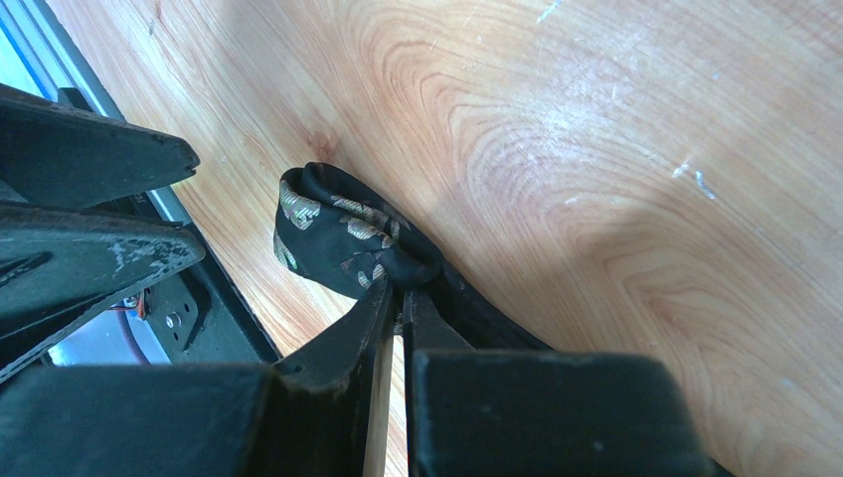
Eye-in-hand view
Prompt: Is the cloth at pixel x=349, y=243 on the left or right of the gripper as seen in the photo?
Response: Left

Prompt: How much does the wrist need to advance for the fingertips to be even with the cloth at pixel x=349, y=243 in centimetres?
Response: Approx. 0.7 centimetres

